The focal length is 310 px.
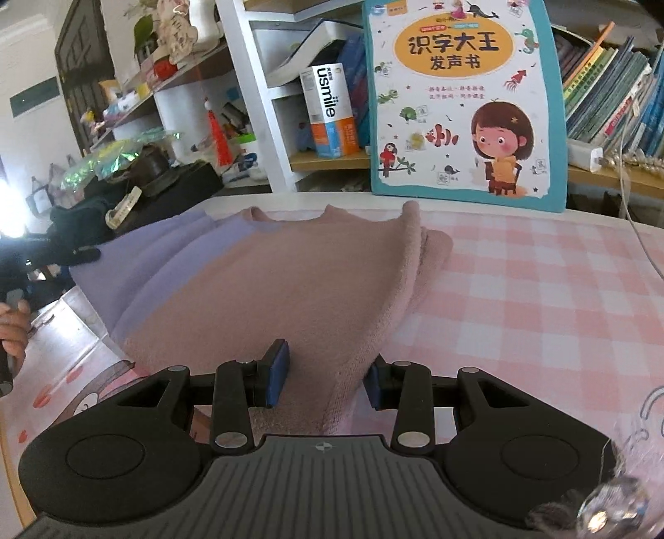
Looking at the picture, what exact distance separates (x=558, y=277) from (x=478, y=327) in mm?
86

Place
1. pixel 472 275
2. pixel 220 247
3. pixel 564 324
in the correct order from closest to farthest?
pixel 564 324 < pixel 472 275 < pixel 220 247

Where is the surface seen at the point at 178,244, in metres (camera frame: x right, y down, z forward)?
(-0.126, -0.027, 0.253)

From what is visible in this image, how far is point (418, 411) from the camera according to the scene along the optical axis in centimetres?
6.6

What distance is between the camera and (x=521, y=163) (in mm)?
263

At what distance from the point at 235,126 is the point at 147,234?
0.56 meters

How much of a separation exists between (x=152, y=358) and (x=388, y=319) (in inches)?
5.87

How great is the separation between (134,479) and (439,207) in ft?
1.10

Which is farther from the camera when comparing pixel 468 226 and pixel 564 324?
pixel 468 226

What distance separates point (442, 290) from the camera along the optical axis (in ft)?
0.67

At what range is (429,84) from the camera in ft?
0.97

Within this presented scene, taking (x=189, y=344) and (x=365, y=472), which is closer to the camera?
(x=365, y=472)

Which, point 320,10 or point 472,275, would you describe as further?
point 320,10

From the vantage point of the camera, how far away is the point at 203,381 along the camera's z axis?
0.280 ft

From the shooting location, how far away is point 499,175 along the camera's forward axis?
282 millimetres

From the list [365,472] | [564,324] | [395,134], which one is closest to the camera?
[365,472]

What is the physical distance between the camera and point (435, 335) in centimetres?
17.3

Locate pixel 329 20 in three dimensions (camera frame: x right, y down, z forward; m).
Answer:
(0.012, -0.364, 0.332)

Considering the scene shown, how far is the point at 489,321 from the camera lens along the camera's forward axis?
0.557 ft

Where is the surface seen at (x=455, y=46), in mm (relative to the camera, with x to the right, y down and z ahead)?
(153, -262, 257)

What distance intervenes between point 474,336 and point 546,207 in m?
0.20

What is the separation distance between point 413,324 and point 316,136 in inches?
13.77

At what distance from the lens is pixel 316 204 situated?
1.327 ft
